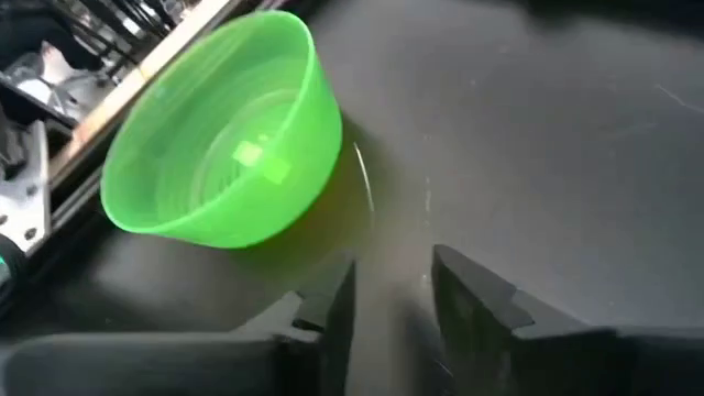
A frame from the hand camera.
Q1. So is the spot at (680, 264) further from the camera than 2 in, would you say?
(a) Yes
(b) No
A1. a

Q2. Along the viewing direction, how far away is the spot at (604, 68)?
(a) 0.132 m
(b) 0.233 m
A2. a

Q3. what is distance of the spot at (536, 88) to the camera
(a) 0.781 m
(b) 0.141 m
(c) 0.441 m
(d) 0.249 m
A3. b

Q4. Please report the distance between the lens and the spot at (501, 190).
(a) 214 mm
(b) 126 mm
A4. b

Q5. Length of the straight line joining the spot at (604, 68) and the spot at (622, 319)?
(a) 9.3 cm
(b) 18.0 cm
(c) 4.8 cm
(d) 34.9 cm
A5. a

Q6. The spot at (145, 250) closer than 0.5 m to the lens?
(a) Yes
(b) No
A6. a

